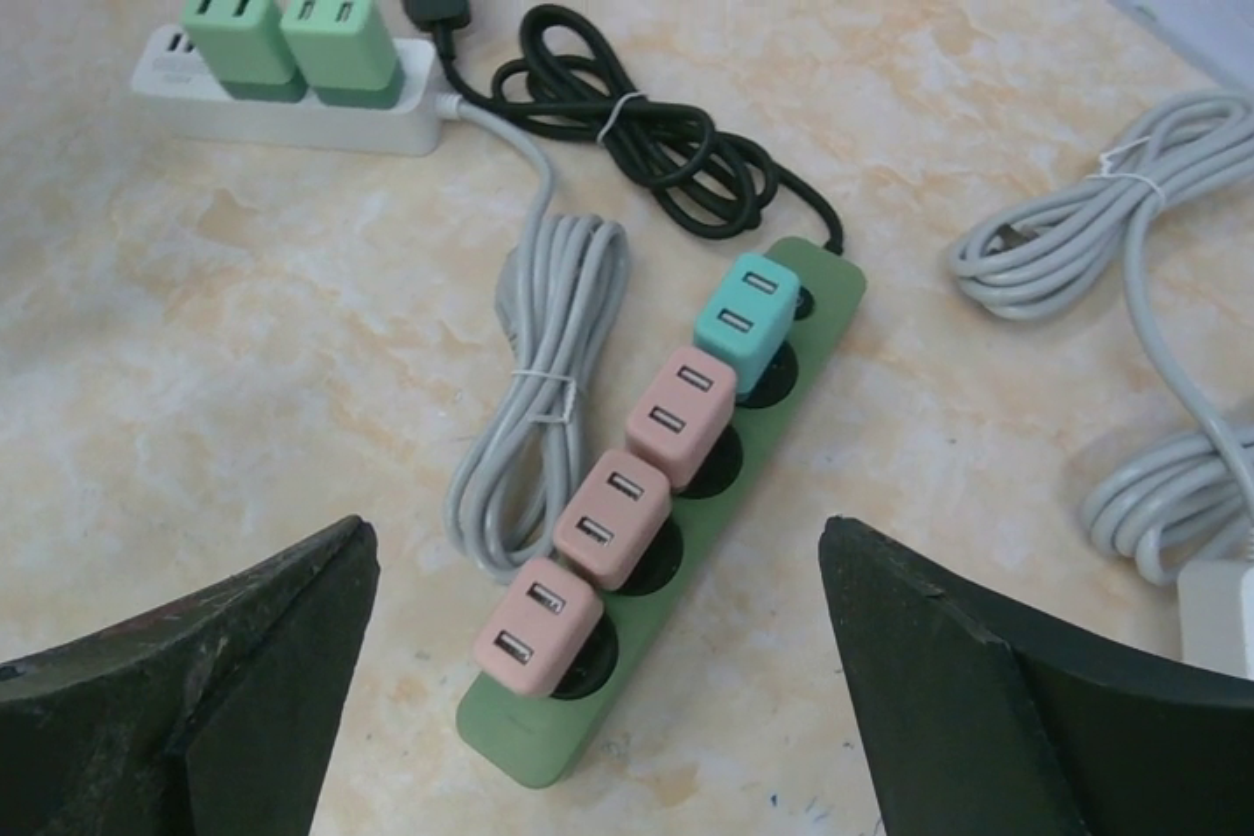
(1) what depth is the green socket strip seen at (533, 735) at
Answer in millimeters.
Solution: Around 272 mm
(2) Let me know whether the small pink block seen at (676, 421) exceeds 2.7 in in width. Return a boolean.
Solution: False
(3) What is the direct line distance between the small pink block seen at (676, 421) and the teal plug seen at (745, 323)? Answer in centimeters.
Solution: Around 4.5 cm
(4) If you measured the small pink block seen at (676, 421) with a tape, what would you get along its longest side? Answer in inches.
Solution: Around 1.7 in
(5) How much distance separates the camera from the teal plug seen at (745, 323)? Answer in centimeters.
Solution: Around 27.2 cm
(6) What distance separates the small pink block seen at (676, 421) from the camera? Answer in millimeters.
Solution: Around 260 mm
